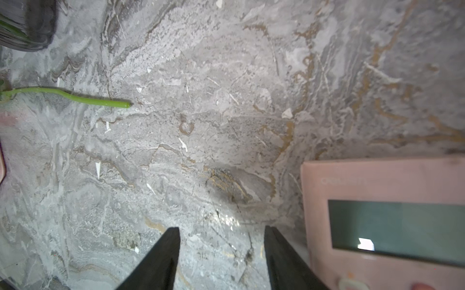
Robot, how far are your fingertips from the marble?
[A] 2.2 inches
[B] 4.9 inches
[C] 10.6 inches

A

